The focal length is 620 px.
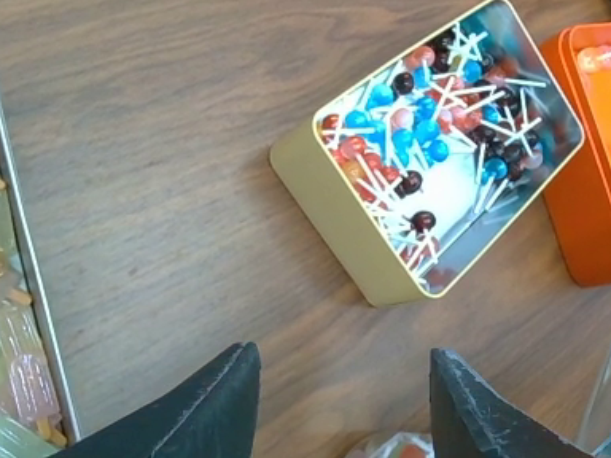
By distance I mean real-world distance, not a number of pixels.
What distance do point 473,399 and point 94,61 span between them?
0.271m

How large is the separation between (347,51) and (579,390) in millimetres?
287

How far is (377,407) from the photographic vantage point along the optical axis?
1.129ft

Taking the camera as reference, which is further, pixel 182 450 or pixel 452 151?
pixel 452 151

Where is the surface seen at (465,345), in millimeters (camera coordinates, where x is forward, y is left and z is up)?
(383, -102, -74)

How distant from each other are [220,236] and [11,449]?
131 mm

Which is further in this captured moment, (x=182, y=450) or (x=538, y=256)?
(x=538, y=256)

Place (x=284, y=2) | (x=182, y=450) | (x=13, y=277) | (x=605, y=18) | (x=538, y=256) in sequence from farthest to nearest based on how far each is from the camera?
(x=605, y=18) → (x=538, y=256) → (x=284, y=2) → (x=13, y=277) → (x=182, y=450)

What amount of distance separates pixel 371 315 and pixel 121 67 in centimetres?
18.5

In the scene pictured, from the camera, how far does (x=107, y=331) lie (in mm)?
290

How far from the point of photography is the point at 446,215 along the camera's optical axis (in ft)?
1.284

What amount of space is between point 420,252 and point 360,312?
1.96 inches

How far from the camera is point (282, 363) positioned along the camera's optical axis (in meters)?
0.324

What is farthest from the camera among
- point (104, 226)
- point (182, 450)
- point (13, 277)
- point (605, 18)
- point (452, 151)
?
point (605, 18)

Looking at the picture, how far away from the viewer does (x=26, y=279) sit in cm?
27.4

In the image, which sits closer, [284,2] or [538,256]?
[284,2]

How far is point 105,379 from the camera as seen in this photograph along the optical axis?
284mm

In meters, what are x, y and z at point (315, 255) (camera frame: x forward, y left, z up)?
(0.347, -0.006, -0.015)

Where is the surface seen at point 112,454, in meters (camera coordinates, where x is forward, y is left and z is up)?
(0.084, 0.026, -0.030)

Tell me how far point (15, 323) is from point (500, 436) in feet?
0.764

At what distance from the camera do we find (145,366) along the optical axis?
0.293 m

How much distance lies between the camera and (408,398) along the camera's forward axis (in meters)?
0.355

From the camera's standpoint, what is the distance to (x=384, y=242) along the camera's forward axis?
1.020 ft
